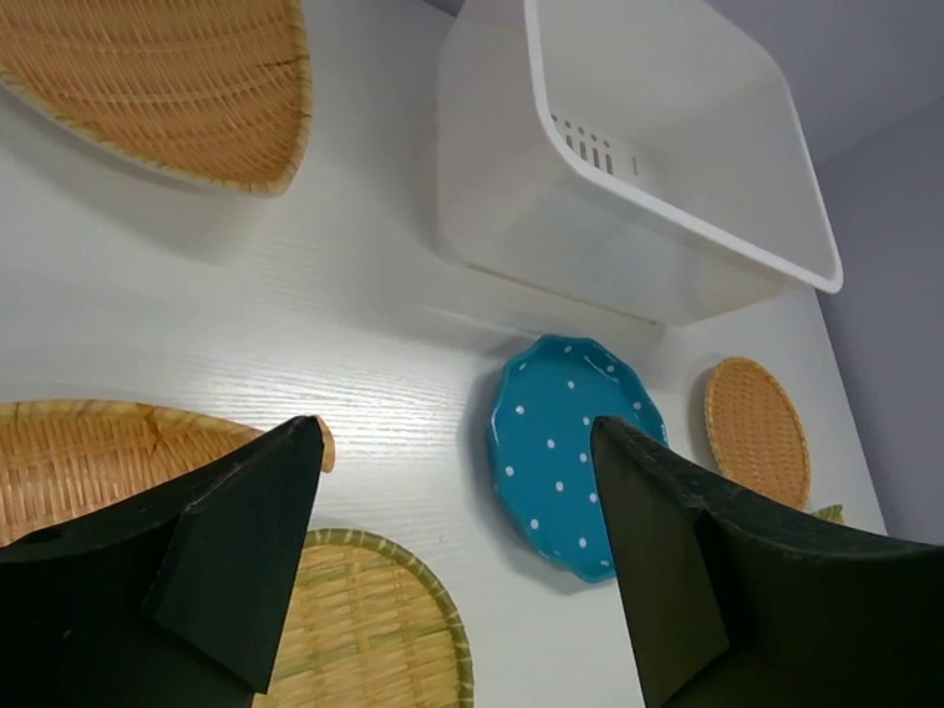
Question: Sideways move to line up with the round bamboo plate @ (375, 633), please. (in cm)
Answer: My estimate is 5.2 cm left.

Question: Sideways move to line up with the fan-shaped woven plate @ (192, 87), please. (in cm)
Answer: My estimate is 18.4 cm left.

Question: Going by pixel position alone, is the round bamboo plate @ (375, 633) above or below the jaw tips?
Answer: The round bamboo plate @ (375, 633) appears below the jaw tips in the photo.

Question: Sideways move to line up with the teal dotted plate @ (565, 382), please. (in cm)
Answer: My estimate is 8.2 cm right.

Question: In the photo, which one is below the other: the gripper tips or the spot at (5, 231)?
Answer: The gripper tips appear below the spot at (5, 231) in the photo.

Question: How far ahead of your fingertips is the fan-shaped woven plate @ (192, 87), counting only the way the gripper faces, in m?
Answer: That'd be 0.304 m.

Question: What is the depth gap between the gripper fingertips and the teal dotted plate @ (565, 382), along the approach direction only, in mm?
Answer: Approximately 213 mm.

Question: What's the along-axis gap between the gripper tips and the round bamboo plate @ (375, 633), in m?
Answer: 0.006 m along the approach axis.

